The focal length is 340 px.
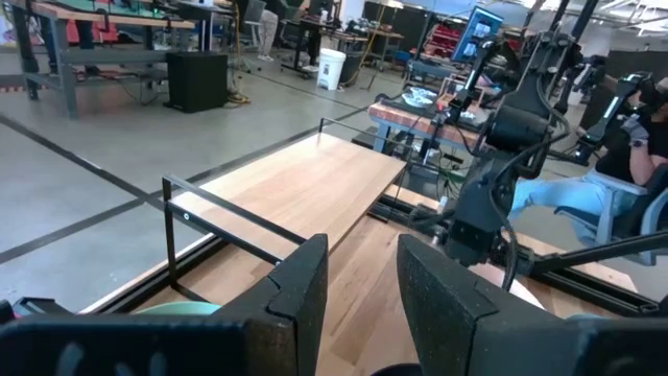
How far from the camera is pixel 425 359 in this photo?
8.3cm

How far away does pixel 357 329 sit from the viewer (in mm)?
475

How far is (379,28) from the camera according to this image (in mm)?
5037

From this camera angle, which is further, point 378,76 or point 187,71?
point 378,76

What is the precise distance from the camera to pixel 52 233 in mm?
1712

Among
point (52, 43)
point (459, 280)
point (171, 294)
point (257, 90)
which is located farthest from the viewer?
point (257, 90)

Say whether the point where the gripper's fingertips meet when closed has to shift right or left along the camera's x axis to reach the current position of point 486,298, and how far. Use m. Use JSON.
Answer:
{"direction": "right", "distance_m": 0.019}

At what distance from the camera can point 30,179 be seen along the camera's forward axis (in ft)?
6.847

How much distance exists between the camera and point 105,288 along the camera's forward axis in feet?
4.827

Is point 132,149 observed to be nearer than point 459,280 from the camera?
No

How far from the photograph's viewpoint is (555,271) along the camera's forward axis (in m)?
0.683

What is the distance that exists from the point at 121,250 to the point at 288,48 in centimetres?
493.9

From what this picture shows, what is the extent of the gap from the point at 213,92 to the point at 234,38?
5.016ft

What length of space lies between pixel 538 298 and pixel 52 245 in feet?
6.691

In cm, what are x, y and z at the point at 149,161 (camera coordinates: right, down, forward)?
(-143.8, -22.9, 259.1)

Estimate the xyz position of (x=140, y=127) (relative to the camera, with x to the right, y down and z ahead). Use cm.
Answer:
(-181.9, -58.5, 311.6)

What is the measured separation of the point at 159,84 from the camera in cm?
416.8

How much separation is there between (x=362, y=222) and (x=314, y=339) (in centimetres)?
65.7

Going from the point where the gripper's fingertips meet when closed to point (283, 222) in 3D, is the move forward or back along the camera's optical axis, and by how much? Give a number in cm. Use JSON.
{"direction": "forward", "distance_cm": 29.8}

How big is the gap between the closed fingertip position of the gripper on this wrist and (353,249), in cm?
54.2

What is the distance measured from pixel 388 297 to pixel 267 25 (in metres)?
5.512

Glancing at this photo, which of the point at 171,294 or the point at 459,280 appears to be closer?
the point at 459,280

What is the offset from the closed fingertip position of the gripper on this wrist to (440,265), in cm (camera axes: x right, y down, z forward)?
(1.5, -0.1, -2.8)

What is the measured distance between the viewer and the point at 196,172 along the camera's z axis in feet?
8.409

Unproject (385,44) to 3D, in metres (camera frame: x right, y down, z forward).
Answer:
(0.741, -2.197, 5.051)

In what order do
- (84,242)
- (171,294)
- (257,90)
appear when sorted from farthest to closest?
1. (257,90)
2. (84,242)
3. (171,294)

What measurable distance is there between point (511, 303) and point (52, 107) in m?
4.150
